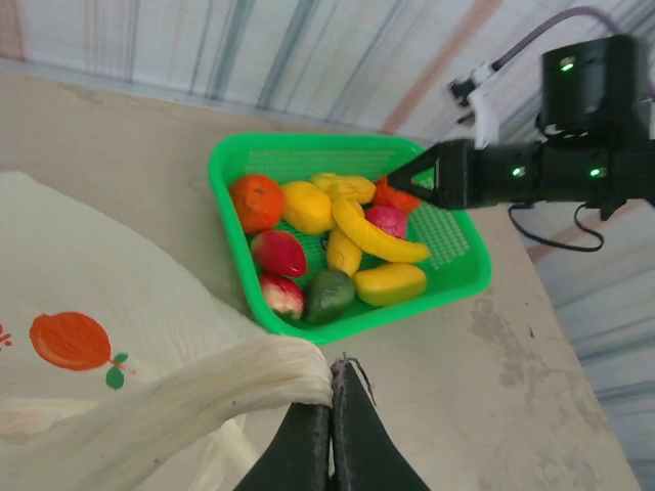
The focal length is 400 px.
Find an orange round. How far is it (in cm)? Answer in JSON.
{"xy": [258, 196], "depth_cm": 47.9}
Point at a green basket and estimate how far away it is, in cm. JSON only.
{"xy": [457, 268], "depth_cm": 59.6}
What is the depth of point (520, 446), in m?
0.56
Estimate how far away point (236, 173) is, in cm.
49.5
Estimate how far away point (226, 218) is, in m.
0.41
